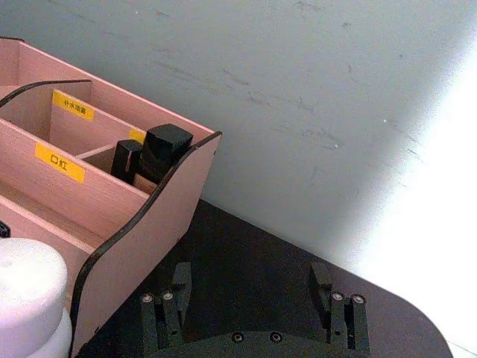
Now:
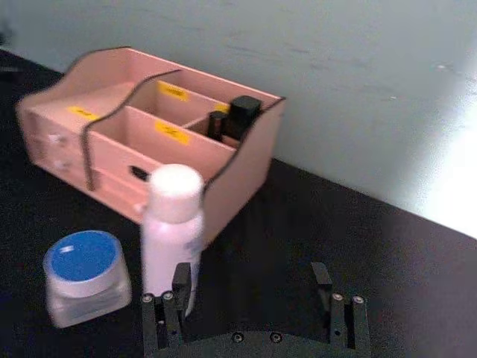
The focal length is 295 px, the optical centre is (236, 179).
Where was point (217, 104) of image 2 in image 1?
[132, 131]
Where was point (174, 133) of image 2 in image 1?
[63, 164]
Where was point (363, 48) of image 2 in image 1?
[309, 88]
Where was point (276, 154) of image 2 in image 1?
[205, 196]
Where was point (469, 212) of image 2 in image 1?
[402, 271]
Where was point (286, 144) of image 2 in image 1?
[217, 184]
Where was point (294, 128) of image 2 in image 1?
[227, 168]
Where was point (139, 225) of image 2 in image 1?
out of view
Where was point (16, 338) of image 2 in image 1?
out of view
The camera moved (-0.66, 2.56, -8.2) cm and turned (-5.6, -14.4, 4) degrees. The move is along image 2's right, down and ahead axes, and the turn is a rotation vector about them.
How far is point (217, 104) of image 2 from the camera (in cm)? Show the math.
Same point in image 1: (132, 131)
Lens distortion: small
With the camera's turn undone = (132, 131) rotated by (5.6, 14.4, -4) degrees = (205, 109)
Disparity in x = 205 - 217 = -12 px
Pixels from centre = 205 - 236 = -31 px
Depth = (focal length * move right - pixels from centre * move ahead) / disparity = (295 * (-0.66) - (-31) * (-8.2)) / (-12) = (-194.7 - 254.2) / (-12) = -448.9 / (-12) = 37.4 cm
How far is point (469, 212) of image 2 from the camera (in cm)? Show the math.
Same point in image 1: (402, 271)
Lens distortion: small
With the camera's turn undone = (402, 271) rotated by (5.6, 14.4, -4) degrees = (518, 239)
Disparity in x = 518 - 469 = 49 px
Pixels from centre = 518 - 236 = 282 px
Depth = (focal length * move right - pixels from centre * move ahead) / disparity = (295 * (-0.66) - 282 * (-8.2)) / 49 = (-194.7 - (-2312.4)) / 49 = 2117.7 / 49 = 43.2 cm
